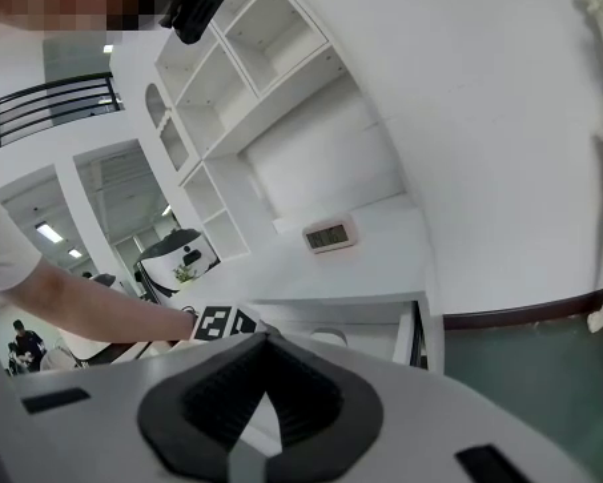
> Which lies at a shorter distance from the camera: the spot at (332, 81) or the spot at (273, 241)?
spot at (332, 81)
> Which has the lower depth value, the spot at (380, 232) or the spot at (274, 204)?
spot at (380, 232)
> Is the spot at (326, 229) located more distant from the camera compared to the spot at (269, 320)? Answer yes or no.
No
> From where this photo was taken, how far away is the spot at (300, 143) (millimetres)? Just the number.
880
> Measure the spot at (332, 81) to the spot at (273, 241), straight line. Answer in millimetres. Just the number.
754
